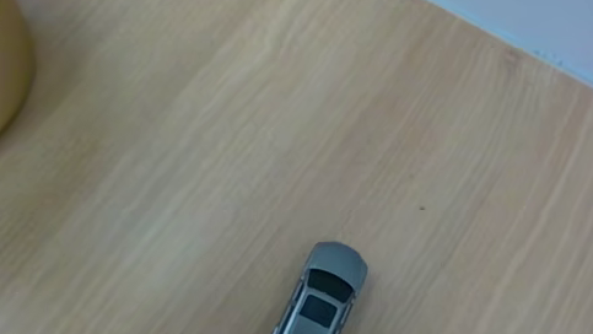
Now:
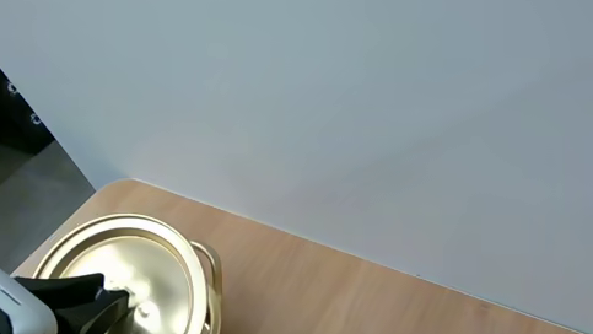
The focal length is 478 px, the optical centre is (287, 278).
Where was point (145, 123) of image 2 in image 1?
out of view
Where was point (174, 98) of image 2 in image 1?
out of view
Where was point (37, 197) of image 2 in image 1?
out of view
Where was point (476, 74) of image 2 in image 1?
out of view
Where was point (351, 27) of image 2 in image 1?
out of view
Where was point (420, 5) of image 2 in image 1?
out of view
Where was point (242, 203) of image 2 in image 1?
out of view
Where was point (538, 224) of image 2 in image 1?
out of view
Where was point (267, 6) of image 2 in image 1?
out of view
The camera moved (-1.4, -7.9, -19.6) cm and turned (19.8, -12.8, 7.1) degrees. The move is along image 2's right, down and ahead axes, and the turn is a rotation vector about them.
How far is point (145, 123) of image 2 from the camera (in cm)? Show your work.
In image 1: out of view, so can't triangulate
Depth by eye ≈ 55.6 cm
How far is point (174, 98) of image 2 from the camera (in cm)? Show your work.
In image 1: out of view, so can't triangulate
Depth by eye ≈ 48.4 cm
